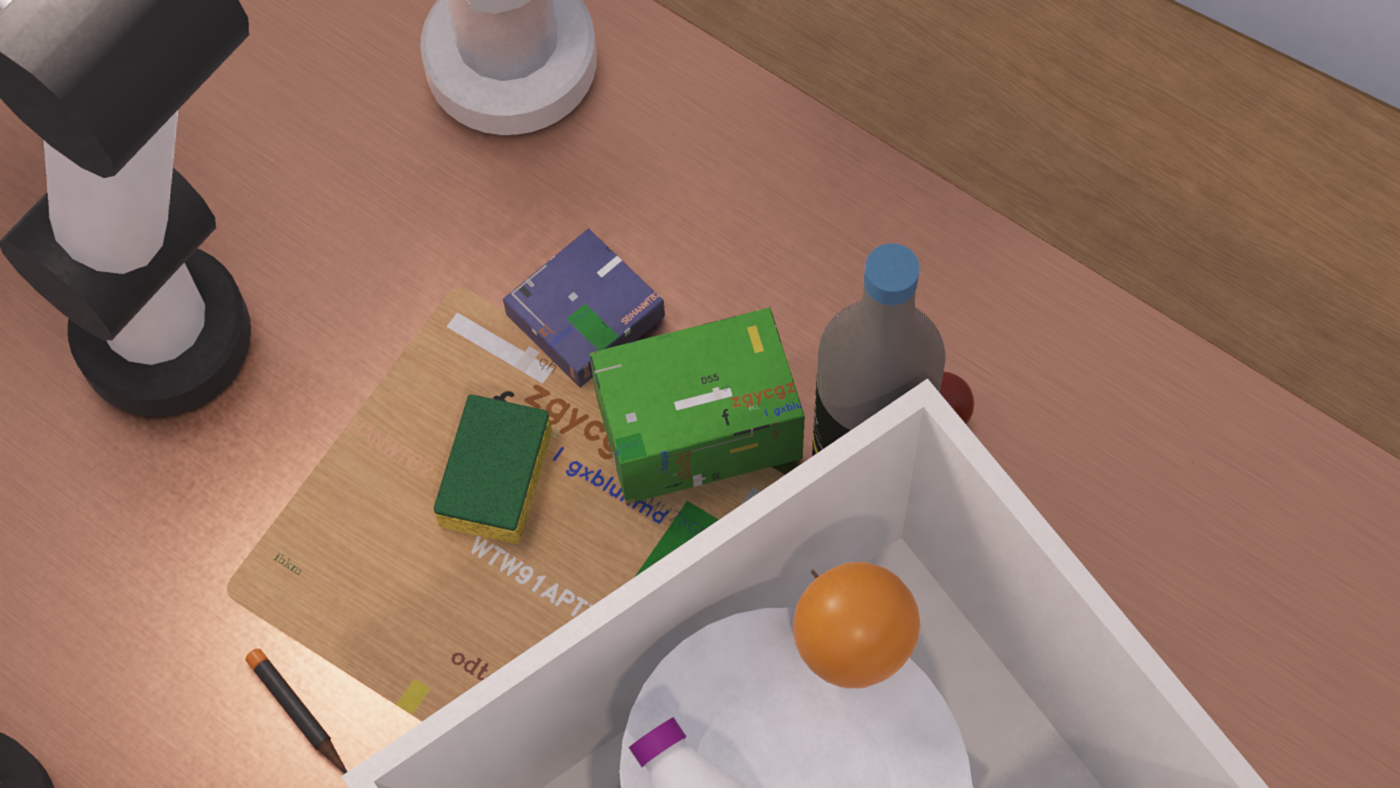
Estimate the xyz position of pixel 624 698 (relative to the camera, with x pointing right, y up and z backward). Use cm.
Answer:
(-4.6, -18.7, -142.2)

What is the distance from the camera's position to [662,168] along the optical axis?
1650mm

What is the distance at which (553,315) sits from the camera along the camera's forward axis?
1.57m

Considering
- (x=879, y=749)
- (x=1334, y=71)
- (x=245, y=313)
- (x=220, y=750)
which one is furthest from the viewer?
(x=1334, y=71)

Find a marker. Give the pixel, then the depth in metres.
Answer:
(293, 706), 1.481 metres

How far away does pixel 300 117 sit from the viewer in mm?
1673

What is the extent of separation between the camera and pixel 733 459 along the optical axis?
1.52 meters

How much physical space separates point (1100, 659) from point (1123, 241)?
121.6cm

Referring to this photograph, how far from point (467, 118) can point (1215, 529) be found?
1.951ft

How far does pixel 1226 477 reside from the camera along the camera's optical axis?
60.82 inches

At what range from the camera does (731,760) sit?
1327 mm

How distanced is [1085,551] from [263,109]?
0.67 m

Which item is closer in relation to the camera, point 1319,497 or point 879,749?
point 879,749

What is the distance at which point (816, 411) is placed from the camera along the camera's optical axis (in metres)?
1.44

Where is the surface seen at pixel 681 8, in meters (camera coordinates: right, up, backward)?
(-0.021, 0.433, -2.600)

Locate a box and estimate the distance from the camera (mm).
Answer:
(698, 405), 1493 mm

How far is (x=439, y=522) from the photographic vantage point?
1530 millimetres

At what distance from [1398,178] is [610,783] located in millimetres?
1393

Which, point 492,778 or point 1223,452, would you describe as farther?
point 1223,452
